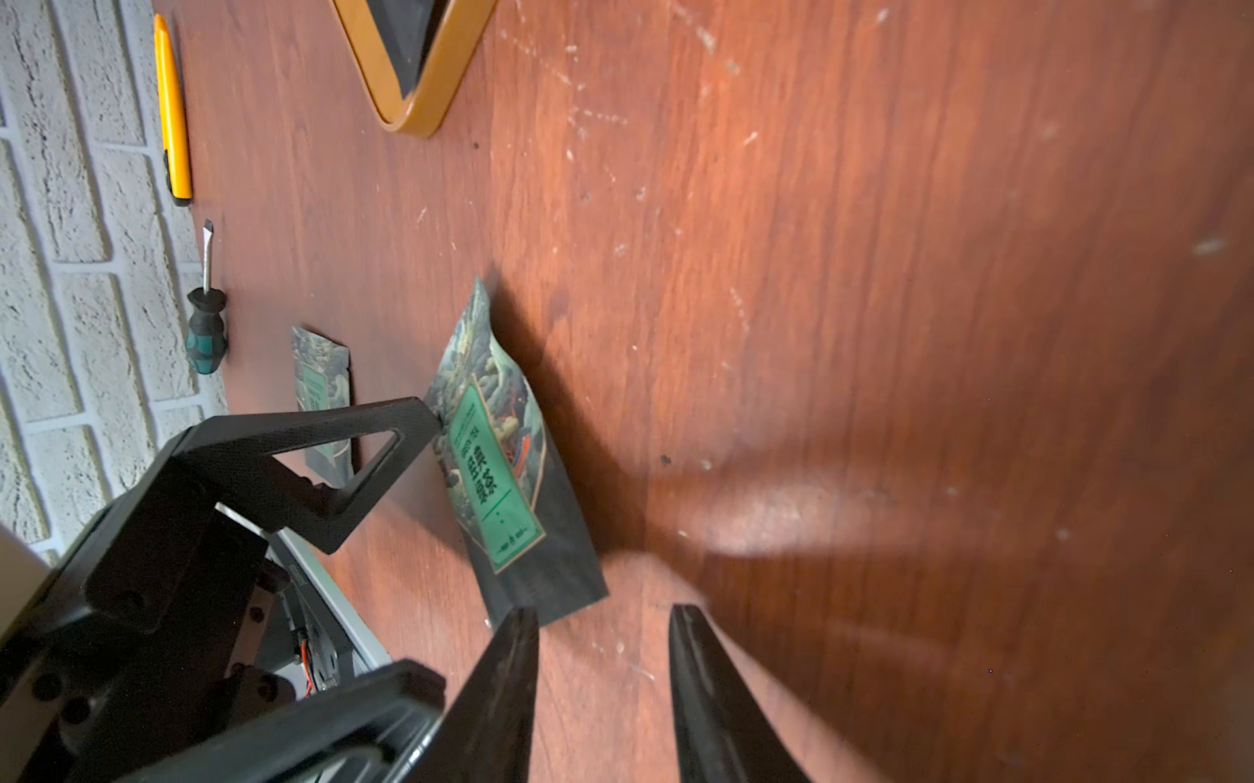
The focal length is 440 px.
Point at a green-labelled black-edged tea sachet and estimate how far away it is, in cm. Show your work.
Position in the image: (511, 493)
Edges: (456, 326), (554, 620)
Size in the image = sqrt((554 - 456)**2 + (620 - 326)**2) = 310 px
Actual size ~ 9.0 cm
Distance = focal length * actual size / size in the image = 440 * 9.0 / 310 = 12.8 cm
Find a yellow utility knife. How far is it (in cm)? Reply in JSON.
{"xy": [167, 72], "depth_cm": 36.7}
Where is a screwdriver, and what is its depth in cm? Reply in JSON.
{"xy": [206, 330], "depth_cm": 41.2}
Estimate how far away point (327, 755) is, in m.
0.094
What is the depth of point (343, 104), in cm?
17.9
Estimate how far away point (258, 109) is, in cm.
25.4
